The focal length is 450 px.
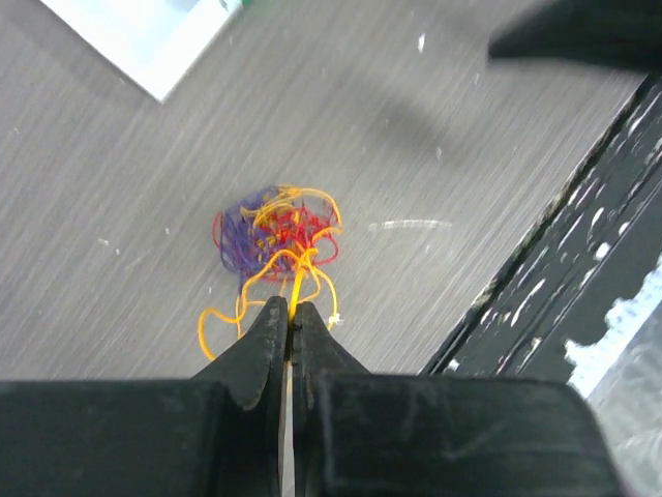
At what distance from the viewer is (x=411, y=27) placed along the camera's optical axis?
0.438m

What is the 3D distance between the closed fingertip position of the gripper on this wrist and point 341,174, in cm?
30.8

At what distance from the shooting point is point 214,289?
44.2cm

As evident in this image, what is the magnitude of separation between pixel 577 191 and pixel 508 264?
0.096m

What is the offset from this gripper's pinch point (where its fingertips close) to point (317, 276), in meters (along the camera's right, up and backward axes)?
(0.000, -0.009, -0.295)

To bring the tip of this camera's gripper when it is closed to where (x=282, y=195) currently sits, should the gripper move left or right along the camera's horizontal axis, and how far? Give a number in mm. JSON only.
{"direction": "left", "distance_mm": 33}

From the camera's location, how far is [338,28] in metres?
0.436

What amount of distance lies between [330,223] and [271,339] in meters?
0.342

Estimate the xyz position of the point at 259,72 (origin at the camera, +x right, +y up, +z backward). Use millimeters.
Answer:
(-71, 172, -435)

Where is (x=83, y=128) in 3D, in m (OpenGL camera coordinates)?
(-0.251, 0.121, -0.432)

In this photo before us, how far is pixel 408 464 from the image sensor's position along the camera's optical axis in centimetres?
3.1

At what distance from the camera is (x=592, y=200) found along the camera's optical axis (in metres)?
0.449

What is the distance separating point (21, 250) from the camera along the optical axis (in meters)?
0.435

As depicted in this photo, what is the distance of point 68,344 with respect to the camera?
440mm

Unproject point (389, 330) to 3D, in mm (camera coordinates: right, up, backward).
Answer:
(57, -81, -449)

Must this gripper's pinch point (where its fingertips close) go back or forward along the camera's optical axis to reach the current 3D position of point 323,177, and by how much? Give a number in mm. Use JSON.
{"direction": "forward", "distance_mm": 292}

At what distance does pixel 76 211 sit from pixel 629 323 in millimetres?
557

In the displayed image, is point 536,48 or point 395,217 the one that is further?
point 395,217

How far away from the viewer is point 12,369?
439 millimetres

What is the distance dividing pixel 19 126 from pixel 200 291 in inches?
9.90

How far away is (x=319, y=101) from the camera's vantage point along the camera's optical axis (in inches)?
17.25

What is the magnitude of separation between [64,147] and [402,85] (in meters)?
0.344

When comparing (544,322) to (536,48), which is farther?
(544,322)

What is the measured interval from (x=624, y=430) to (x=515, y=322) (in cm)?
14.7
